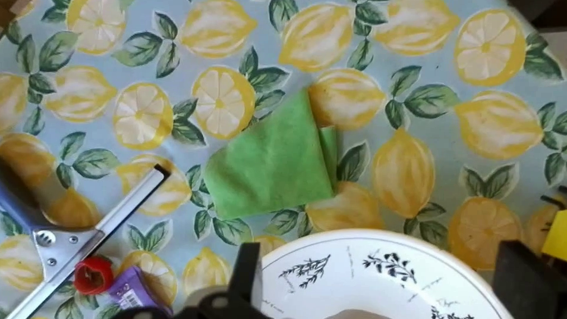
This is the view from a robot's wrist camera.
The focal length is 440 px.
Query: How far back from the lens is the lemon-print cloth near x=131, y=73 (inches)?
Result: 19.9 in
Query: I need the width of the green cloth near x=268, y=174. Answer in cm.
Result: 10.4 cm
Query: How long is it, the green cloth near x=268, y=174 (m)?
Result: 0.162 m
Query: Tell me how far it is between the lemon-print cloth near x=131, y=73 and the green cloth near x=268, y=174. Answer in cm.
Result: 20.2 cm
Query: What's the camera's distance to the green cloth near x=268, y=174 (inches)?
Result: 18.8 in
